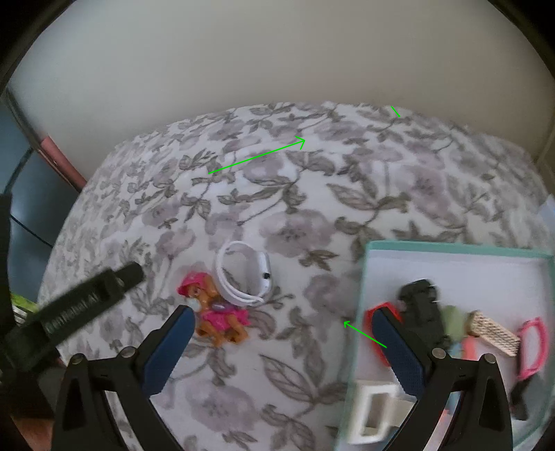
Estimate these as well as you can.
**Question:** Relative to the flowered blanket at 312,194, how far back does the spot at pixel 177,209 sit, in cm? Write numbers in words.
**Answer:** four centimetres

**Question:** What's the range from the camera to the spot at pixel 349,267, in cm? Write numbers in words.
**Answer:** nineteen centimetres

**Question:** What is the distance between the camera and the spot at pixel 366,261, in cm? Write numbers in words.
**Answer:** sixteen centimetres

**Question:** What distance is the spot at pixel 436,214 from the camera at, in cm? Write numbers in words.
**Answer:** nineteen centimetres

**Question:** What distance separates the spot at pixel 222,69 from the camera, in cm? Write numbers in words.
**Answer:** thirty-three centimetres

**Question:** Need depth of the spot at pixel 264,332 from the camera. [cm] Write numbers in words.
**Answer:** eighteen centimetres

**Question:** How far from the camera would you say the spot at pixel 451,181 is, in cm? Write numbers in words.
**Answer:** nineteen centimetres

